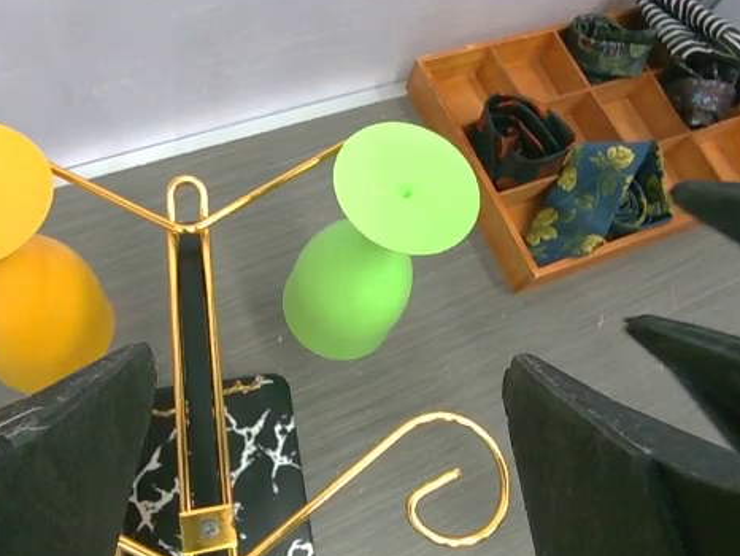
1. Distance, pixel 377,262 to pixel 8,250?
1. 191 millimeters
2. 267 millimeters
1
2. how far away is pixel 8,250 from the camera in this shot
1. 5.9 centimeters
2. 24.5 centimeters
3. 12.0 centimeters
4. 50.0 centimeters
2
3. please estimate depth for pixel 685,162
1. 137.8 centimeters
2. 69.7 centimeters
2
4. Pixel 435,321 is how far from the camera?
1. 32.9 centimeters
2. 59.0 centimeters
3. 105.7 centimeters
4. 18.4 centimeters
2
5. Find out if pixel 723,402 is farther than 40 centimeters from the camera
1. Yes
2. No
2
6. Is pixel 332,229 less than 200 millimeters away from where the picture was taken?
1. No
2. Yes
1
